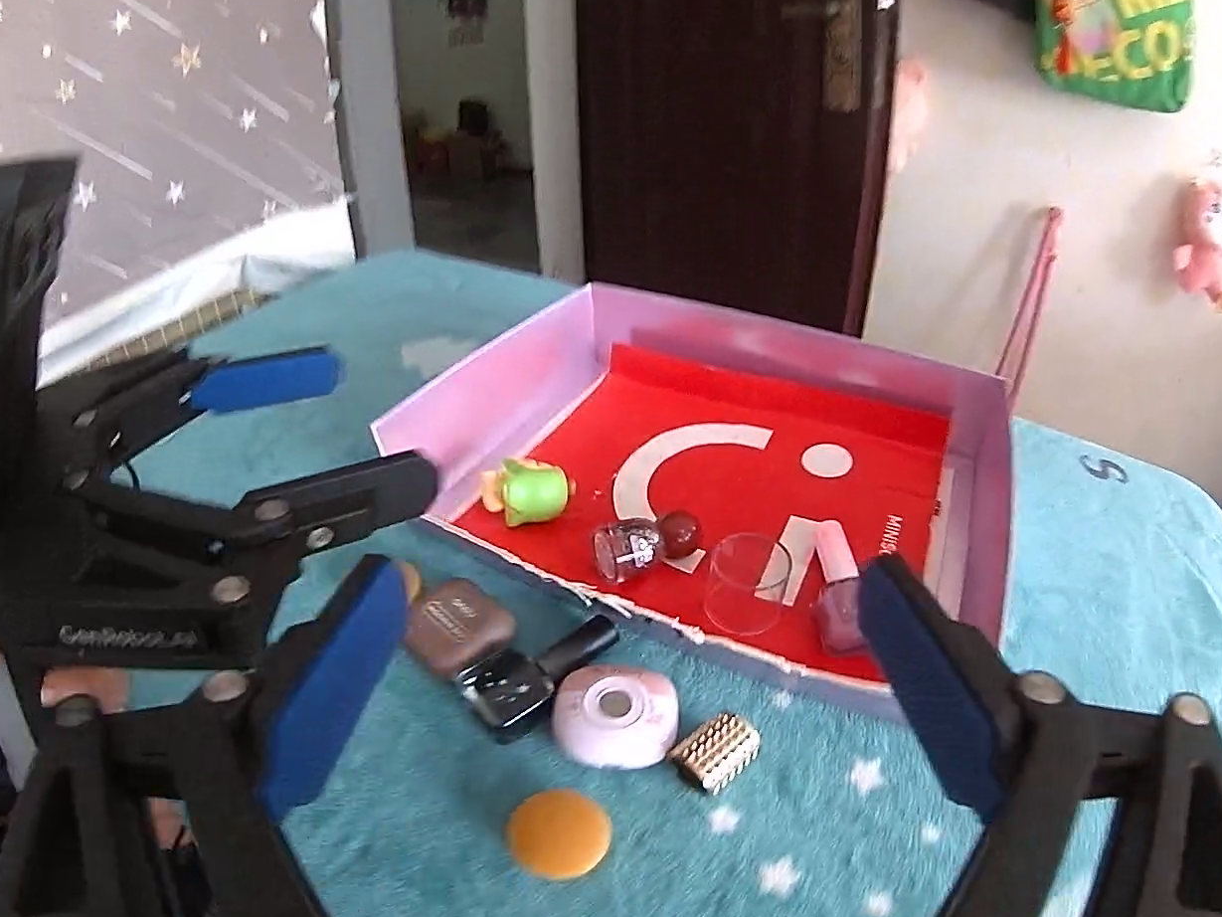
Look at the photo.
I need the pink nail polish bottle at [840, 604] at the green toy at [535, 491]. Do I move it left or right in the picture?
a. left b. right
a
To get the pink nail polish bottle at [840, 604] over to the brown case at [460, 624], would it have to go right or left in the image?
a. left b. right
a
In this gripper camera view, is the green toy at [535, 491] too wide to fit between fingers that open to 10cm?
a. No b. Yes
a
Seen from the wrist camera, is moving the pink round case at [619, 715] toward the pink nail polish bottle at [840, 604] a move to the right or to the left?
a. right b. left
a
